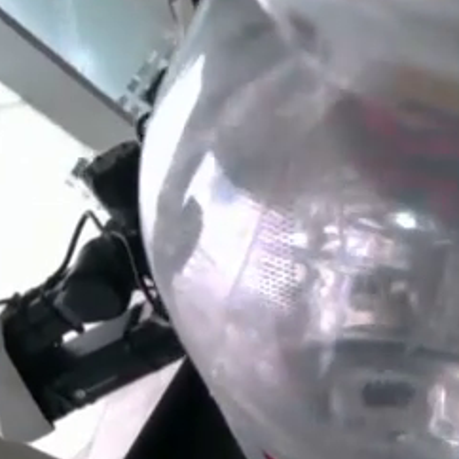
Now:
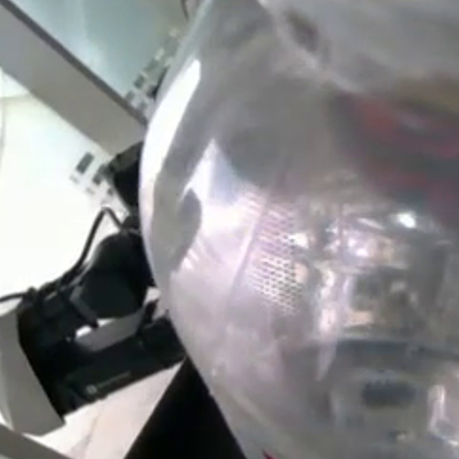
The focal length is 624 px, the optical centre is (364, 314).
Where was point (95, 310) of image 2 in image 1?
[80, 314]
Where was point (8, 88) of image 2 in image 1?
[1, 95]
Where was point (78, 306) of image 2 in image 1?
[63, 311]
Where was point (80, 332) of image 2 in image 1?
[66, 337]
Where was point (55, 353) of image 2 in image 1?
[43, 359]
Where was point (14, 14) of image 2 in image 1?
[4, 20]
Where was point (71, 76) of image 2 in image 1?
[63, 81]
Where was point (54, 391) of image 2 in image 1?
[42, 397]
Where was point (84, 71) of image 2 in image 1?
[76, 75]
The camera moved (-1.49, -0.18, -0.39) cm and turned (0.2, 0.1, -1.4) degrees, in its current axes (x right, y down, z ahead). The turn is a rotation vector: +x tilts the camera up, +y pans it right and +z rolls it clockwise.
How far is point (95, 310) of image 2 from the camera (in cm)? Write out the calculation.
Same point in image 1: (80, 314)
Lens distortion: small
Without the rotation = (80, 314) rotated by (-0.2, -0.1, 1.4) degrees = (79, 309)
Disparity in x = 79 − 95 = -16 px
Pixels from centre = 79 − 364 = -285 px
Depth = (focal length × move right − pixels from centre × move ahead) ÷ disparity = (624 × (-1.49) − (-285) × (-0.39)) ÷ (-16) = (-929.76 − 111.15) ÷ (-16) = -1040.91 ÷ (-16) = 65.1 cm
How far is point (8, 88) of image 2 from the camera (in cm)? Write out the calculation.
Same point in image 1: (1, 95)
Lens distortion: small
Without the rotation = (1, 95) rotated by (-0.2, -0.1, 1.4) degrees = (5, 88)
Disparity in x = 5 − 8 = -3 px, too small to triangulate
Estimated depth ≈ 286.8 cm
